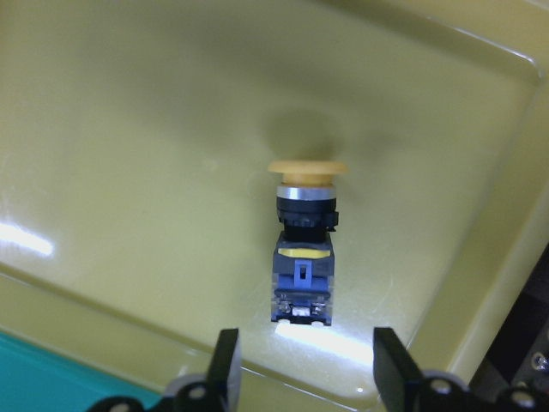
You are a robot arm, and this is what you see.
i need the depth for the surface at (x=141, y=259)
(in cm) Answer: 23.2 cm or so.
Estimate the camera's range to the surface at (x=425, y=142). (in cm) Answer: 21.0 cm from the camera.
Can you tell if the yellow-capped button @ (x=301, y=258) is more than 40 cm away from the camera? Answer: No
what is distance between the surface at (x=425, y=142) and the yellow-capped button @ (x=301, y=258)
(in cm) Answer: About 9.0 cm apart.
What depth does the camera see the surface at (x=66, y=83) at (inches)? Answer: The camera is 8.4 in from the surface at (x=66, y=83).
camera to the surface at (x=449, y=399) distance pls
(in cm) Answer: Its depth is about 10.4 cm.
